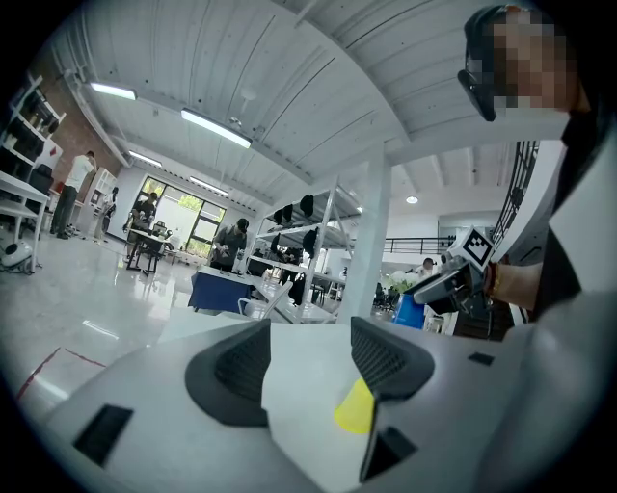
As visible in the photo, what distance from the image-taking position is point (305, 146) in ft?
6.899

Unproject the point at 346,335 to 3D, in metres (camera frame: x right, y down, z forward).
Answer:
(0.171, 0.401, 0.593)

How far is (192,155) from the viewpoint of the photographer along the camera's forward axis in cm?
269.8

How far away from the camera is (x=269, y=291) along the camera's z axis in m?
1.824

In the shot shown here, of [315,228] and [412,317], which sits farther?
[315,228]

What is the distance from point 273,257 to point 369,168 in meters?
1.949

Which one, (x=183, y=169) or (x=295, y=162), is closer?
(x=295, y=162)

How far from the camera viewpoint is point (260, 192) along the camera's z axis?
13.320ft

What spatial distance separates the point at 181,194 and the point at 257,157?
3186 millimetres

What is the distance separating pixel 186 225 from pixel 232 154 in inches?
110.27

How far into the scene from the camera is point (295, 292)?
1.145 m

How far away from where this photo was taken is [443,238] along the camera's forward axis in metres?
4.602

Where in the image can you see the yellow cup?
[357,409]

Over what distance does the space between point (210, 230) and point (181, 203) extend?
1.353m

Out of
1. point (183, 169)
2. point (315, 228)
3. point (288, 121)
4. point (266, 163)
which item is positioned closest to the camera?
point (315, 228)

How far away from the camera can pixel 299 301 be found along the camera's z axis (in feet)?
3.739

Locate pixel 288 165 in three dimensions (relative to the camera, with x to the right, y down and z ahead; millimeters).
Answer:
(-386, -1579, 2525)

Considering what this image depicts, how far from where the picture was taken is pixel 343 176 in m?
2.424
